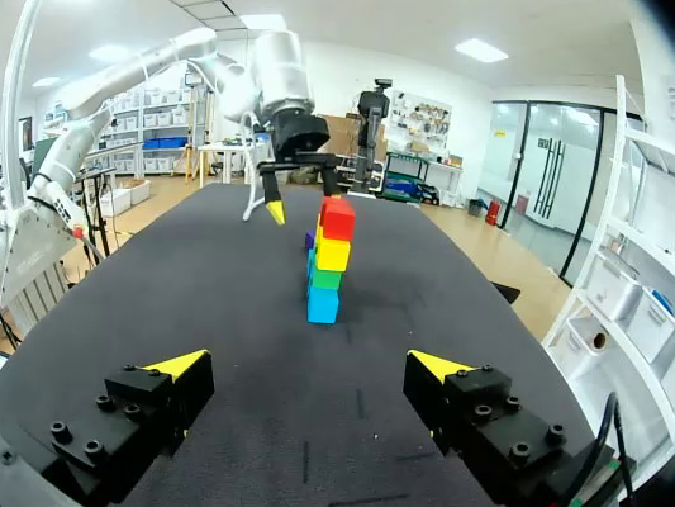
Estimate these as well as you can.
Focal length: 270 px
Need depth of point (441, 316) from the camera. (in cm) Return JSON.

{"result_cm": 33.8}

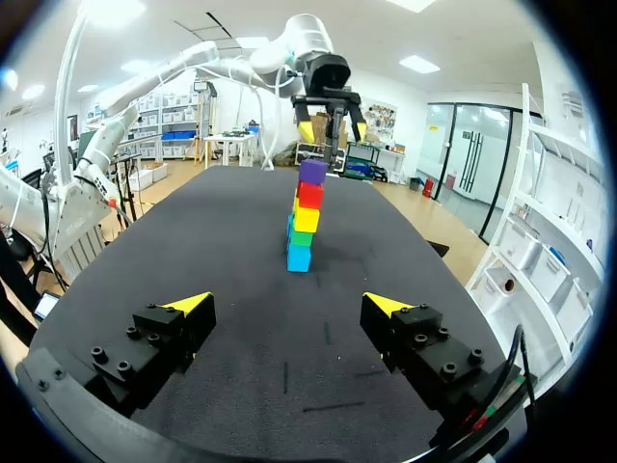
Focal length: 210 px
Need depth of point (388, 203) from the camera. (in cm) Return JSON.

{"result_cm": 63.4}

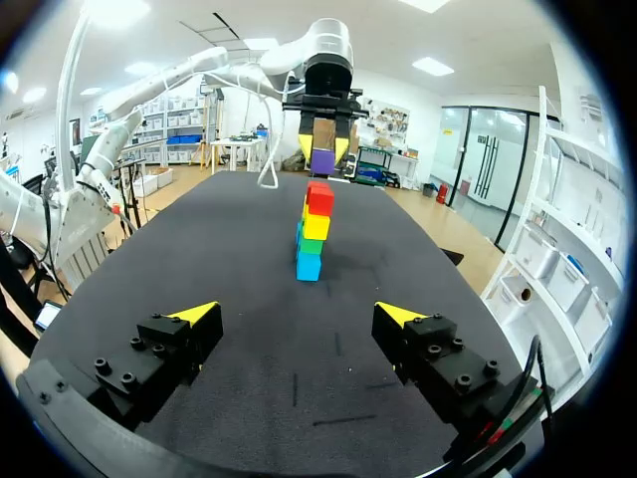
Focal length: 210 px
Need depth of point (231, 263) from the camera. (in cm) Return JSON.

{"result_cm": 30.5}

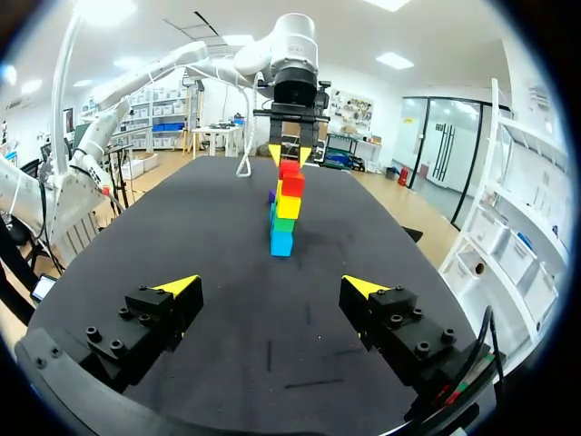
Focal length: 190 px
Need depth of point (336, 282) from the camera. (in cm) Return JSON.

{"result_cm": 25.6}

